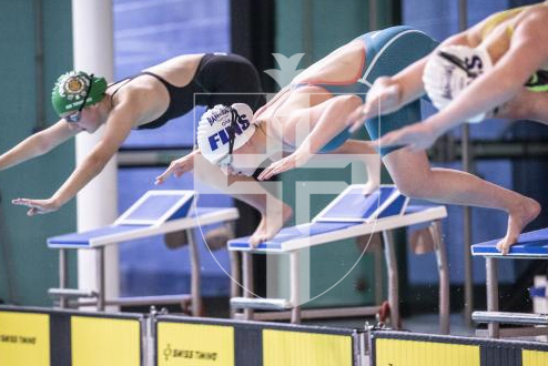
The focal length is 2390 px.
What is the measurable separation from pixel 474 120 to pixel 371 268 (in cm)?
1334

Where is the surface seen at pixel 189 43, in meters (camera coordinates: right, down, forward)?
(-0.74, -1.22, 20.86)

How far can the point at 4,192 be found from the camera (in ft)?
68.8

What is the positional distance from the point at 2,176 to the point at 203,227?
2.48m

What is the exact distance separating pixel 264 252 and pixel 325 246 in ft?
16.4

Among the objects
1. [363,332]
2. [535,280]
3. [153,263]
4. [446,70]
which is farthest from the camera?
[153,263]

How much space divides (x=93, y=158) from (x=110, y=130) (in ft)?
1.69

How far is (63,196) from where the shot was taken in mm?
11380

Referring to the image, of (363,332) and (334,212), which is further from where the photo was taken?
(334,212)

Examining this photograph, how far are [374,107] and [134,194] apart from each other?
45.3 feet

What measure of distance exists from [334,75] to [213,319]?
357 centimetres

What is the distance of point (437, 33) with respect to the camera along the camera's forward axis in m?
19.3

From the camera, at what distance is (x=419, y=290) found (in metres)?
19.6

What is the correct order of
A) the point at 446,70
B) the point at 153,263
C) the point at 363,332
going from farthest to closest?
the point at 153,263 > the point at 363,332 > the point at 446,70

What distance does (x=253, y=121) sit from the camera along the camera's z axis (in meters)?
11.1

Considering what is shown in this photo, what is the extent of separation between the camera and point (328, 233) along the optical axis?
1301 centimetres

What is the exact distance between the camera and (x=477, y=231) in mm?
18836

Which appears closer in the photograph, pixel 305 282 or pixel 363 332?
pixel 363 332

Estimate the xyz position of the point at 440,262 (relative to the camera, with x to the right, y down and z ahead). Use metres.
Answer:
(0.96, 0.45, 13.68)

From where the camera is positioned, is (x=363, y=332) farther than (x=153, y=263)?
No

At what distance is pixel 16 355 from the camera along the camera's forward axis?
15877 mm

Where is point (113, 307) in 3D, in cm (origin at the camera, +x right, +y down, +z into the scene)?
(-122, 95, 1819)

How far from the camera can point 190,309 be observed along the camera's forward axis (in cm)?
1775
